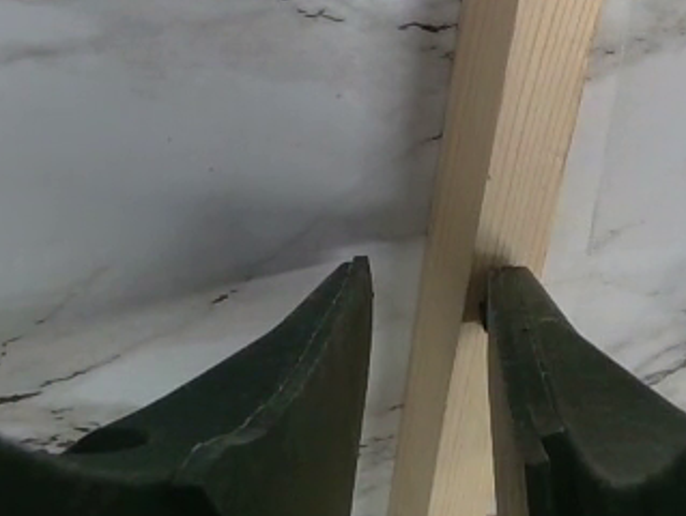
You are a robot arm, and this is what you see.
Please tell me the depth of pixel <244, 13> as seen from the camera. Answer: 13.0 cm
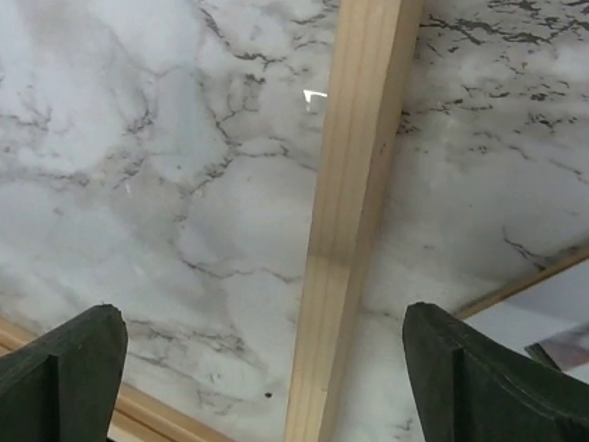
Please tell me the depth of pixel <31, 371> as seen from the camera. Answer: 9.4 cm
